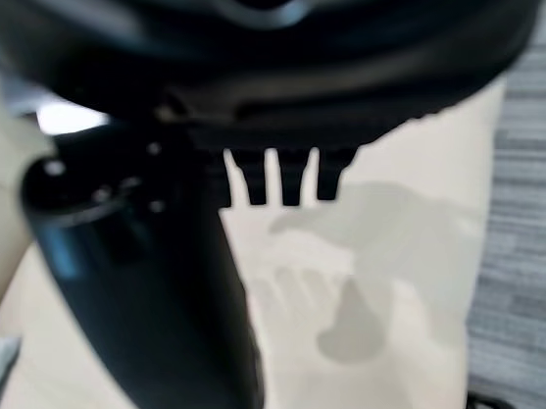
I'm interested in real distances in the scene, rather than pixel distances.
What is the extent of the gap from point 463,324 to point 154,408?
22.3 cm

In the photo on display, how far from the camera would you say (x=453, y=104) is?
62mm

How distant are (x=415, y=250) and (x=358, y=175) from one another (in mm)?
80

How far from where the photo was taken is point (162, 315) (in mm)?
75

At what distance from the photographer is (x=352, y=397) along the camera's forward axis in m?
0.21

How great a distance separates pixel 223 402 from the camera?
9.6cm

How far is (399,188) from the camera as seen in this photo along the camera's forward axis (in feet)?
0.80

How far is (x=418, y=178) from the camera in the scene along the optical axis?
24.2 centimetres

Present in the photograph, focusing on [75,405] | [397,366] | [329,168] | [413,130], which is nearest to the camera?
[329,168]

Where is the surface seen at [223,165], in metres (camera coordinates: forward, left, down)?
(0.105, 0.017, -0.014)

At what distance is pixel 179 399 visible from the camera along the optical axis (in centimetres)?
9.1

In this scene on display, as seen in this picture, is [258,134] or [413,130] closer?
[258,134]

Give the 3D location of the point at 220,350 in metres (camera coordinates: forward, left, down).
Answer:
(0.088, 0.016, 0.043)

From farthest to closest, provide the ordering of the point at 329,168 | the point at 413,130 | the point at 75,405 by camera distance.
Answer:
the point at 75,405, the point at 413,130, the point at 329,168

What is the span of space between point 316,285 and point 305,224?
0.183 ft

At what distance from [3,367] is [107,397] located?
20.5 centimetres

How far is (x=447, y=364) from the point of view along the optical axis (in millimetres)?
207

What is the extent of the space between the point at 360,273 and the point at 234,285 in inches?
6.53

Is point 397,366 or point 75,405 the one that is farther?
point 75,405

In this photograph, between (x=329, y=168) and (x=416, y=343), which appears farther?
(x=416, y=343)

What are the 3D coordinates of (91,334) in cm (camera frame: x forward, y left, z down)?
(7.4, 4.4, 3.2)

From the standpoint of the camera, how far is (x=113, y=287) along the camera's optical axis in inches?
2.65

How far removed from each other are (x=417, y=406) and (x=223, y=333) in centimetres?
18.5
